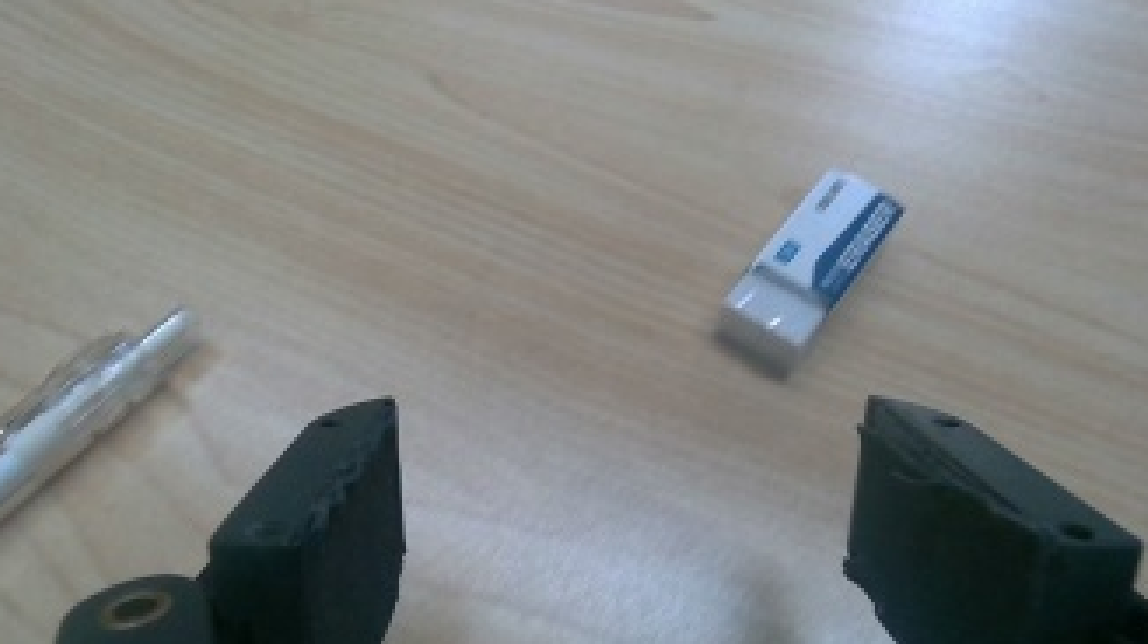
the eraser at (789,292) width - 1.7 cm
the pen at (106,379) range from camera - 13.7 cm
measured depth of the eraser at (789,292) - 14.2 cm
